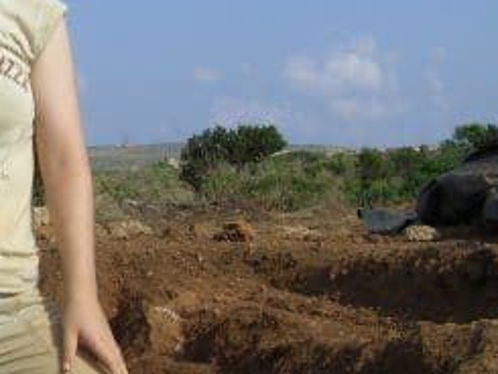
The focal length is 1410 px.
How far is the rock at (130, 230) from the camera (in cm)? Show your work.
Edge pixels: (104, 232), (150, 227)
Real size ≈ 31.9 cm
Apparent size = √((150 − 104)² + (232 − 227)²) = 46 px
Depth = focal length × real size / apparent size = 1410 × 31.9 / 46 = 977.8 cm
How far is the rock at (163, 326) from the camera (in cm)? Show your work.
Edge pixels: (165, 306), (165, 354)
Real size ≈ 23.3 cm
Apparent size = 354 − 306 = 48 px
Depth = focal length × real size / apparent size = 1410 × 23.3 / 48 = 684.4 cm
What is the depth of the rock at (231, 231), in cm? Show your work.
Edge pixels: (214, 234), (254, 237)
Real size ≈ 25.2 cm
Apparent size = √((254 − 214)² + (237 − 234)²) = 40 px
Depth = focal length × real size / apparent size = 1410 × 25.2 / 40 = 888.3 cm
